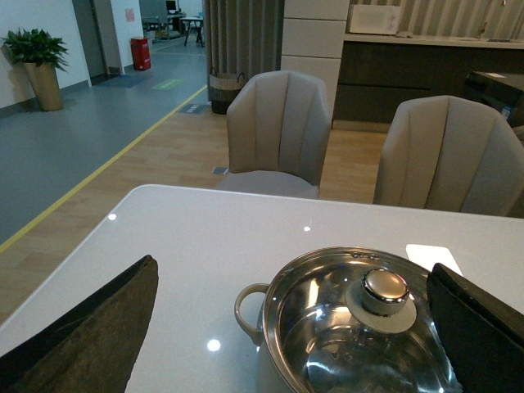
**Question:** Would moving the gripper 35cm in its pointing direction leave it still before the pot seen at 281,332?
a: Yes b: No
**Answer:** b: No

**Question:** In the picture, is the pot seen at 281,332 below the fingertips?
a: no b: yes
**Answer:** b: yes

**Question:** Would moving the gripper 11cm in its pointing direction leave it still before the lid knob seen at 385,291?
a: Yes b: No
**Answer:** a: Yes

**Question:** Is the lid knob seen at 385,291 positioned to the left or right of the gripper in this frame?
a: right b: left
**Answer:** a: right

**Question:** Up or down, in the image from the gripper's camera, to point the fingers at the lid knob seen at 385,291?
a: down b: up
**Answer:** a: down

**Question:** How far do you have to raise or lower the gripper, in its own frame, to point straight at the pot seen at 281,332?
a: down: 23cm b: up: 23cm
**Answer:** a: down: 23cm

